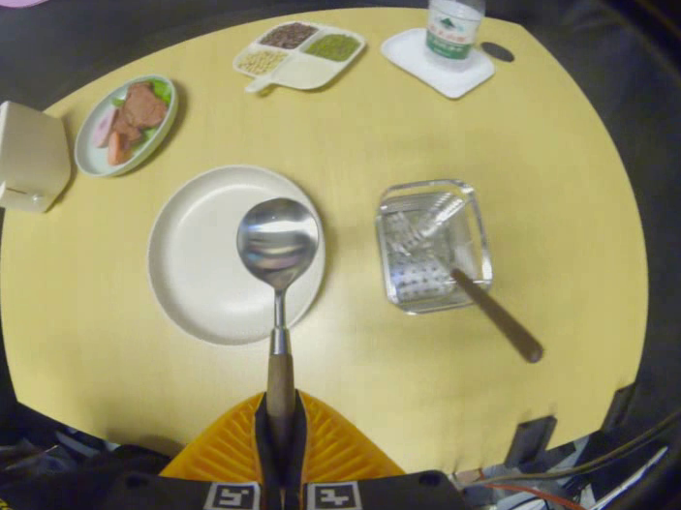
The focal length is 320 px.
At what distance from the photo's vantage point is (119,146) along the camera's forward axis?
0.35 metres

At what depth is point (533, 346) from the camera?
0.14 m

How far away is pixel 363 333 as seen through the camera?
311 mm

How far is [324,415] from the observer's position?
0.11 meters

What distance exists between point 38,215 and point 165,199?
0.34 m

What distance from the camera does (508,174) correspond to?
33.0 cm

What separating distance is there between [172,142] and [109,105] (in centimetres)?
20.0

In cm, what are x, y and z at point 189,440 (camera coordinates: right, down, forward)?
(-18.2, 27.2, 30.3)

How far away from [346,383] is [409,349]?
0.08 metres

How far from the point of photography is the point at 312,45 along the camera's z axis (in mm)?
370

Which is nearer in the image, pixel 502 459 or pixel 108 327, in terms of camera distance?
pixel 502 459

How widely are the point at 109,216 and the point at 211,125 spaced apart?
0.693 feet

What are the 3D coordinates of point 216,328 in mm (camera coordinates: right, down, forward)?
(-130, 89, 310)

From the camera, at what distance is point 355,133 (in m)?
0.35

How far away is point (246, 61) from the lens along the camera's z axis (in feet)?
1.24

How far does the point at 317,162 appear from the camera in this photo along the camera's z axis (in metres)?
0.35

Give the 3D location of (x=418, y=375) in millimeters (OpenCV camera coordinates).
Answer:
(85, 139, 298)

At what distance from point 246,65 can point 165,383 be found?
52.2 centimetres

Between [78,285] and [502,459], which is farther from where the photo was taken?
[78,285]

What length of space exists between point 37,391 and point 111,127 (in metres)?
0.58

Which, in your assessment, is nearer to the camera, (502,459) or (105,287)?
(502,459)
